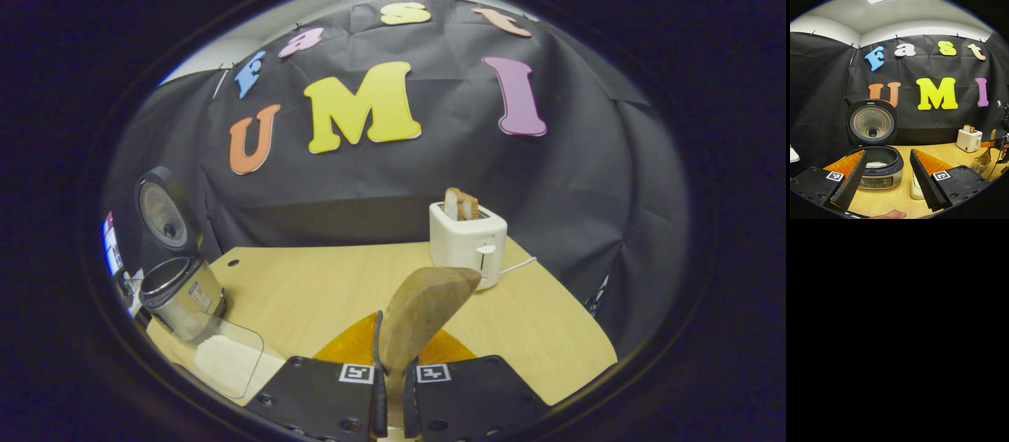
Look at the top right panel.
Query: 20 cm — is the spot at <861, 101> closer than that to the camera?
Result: No
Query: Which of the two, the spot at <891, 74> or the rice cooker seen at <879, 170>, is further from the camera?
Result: spot at <891, 74>
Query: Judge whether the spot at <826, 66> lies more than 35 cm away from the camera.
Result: Yes
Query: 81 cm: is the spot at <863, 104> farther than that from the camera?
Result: No
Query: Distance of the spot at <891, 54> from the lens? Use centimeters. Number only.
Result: 83.2
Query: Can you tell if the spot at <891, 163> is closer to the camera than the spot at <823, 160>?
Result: Yes
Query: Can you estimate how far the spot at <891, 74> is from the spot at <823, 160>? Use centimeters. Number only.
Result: 116.4
